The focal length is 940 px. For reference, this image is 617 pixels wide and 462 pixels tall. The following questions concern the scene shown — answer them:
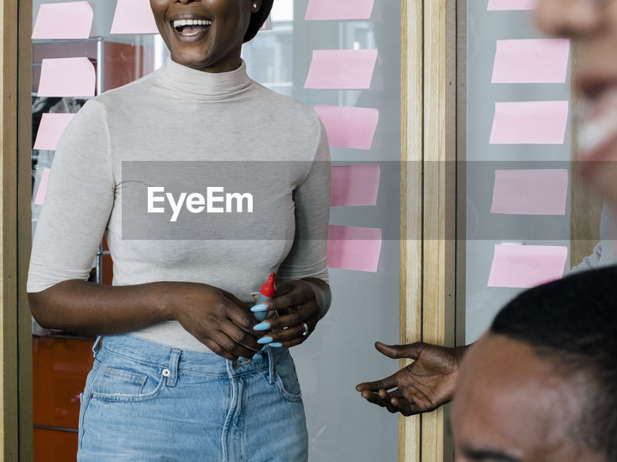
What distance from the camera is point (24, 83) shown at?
2.41 metres

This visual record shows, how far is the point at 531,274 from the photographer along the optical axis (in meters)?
2.09

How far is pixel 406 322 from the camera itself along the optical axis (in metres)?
2.10

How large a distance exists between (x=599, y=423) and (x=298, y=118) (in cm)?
131

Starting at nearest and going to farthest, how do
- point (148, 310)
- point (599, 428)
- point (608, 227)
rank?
1. point (599, 428)
2. point (608, 227)
3. point (148, 310)

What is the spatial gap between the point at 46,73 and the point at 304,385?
1.04 meters

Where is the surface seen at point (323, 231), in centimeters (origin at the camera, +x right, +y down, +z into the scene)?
(3, 0, 181)

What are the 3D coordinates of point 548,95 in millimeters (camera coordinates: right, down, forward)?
(524, -297, 2063)

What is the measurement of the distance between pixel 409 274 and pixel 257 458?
0.67 meters

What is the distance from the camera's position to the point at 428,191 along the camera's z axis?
208cm

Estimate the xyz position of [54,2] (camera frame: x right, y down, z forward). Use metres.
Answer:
(-0.66, -0.59, 2.41)

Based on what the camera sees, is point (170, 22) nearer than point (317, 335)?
Yes

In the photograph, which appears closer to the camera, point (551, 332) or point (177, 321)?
point (551, 332)

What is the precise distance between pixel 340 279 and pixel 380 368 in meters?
0.22

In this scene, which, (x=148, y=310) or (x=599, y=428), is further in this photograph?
(x=148, y=310)

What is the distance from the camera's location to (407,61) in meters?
2.06

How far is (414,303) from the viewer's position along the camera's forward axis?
6.86 feet

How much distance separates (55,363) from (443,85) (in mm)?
1281

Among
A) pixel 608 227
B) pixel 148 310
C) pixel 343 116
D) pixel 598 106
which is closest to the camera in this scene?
pixel 598 106

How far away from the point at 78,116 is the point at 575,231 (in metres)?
1.09

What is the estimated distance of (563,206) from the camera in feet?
6.80

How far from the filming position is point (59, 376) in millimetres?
2536

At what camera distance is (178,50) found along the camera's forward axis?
66.2 inches
